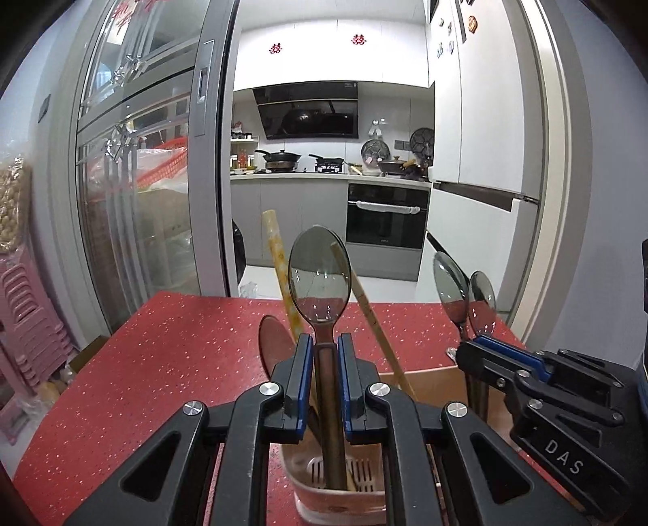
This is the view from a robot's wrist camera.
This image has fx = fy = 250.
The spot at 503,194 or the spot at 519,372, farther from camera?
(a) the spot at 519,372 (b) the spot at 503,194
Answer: (b)
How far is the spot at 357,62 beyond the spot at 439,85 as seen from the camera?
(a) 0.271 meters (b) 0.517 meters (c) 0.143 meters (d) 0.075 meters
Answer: (b)
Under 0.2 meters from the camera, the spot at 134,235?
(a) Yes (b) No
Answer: (b)
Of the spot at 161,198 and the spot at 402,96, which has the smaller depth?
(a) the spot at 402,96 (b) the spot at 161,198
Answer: (b)
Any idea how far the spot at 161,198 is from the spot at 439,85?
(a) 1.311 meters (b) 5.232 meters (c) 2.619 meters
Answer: (a)
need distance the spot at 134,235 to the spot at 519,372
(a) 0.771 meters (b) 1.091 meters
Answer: (a)
